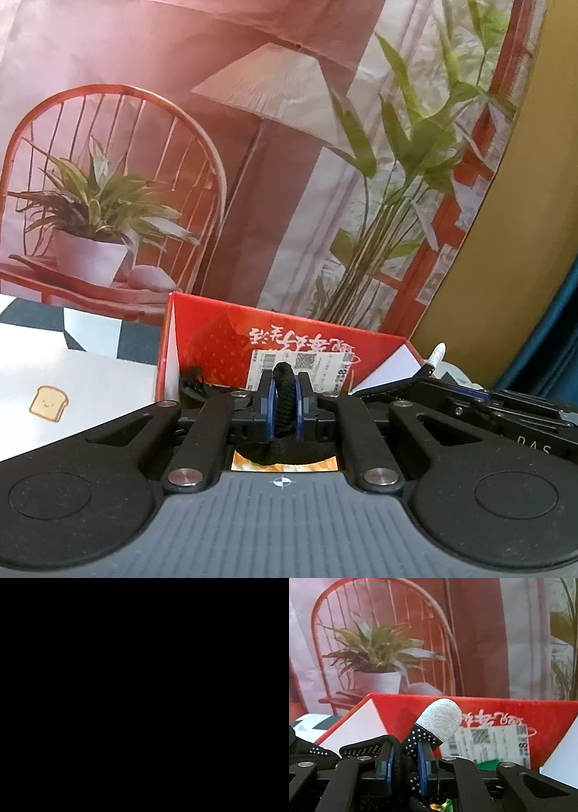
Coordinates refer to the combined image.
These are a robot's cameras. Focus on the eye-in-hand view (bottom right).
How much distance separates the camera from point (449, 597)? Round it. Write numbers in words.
Fifty-three centimetres.

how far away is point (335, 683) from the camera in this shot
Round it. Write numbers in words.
Seventy-seven centimetres.

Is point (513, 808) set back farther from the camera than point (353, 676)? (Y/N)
N.

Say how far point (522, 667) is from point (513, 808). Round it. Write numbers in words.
Fifty-four centimetres.

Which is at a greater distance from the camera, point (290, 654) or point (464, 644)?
Point (290, 654).

